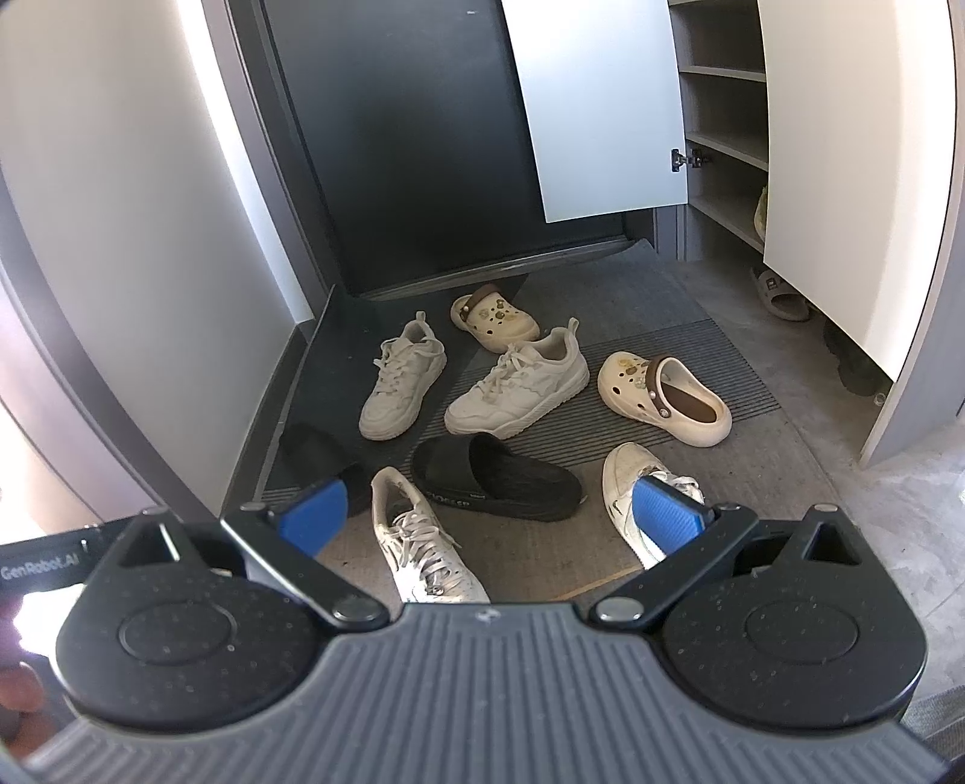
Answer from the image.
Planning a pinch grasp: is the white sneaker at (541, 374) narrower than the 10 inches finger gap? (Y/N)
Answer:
Y
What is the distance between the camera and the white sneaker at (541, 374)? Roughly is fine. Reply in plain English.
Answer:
The camera is 30 inches from the white sneaker at (541, 374).
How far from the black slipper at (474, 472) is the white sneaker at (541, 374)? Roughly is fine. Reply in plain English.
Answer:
Approximately 8 inches.
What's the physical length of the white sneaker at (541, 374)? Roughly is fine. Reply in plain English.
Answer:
11 inches.
